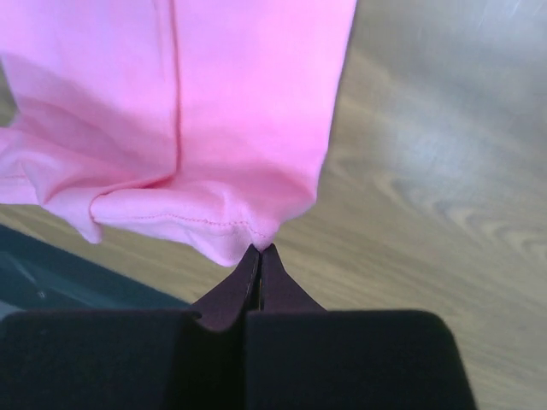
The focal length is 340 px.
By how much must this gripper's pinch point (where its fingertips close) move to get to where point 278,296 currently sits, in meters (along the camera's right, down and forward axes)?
(0.006, 0.004, -0.061)

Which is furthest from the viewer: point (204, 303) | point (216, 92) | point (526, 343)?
point (526, 343)

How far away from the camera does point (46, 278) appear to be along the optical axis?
12.95 inches

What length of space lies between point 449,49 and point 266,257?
13.2 cm

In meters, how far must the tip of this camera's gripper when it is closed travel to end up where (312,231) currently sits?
0.092

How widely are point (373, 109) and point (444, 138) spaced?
0.042m

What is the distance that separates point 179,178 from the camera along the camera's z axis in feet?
0.706

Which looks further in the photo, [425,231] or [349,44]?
[425,231]

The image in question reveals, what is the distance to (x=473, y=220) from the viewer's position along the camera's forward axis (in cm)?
20.8

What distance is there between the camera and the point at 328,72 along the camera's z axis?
0.173 metres

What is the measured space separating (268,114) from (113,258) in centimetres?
19.7

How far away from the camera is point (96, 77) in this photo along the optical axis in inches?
7.81

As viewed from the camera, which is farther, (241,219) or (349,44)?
(349,44)

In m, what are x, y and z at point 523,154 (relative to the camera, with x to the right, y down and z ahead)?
(0.134, -0.029, 0.180)

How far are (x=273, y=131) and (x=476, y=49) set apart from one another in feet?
0.353

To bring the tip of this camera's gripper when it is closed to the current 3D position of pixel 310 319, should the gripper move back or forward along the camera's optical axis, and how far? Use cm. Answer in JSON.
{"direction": "back", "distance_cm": 11.5}

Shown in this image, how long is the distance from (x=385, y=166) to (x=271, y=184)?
6.8 centimetres

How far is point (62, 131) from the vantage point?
0.702ft

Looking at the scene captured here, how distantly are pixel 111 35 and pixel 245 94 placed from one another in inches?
3.16

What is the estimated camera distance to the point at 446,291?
24.3 centimetres

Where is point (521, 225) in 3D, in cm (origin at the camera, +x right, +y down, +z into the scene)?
(15.0, 1.1, 20.3)

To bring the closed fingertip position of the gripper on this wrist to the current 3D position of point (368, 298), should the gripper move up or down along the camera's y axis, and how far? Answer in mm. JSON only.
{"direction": "down", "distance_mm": 51}

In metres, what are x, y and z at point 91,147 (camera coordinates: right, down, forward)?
(-0.118, -0.038, 0.214)

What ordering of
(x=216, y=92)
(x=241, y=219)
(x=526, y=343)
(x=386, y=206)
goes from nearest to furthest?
(x=241, y=219)
(x=216, y=92)
(x=386, y=206)
(x=526, y=343)

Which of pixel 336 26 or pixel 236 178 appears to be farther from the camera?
pixel 236 178

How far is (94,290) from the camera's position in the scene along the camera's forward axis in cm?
32.6

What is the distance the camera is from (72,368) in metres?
0.031
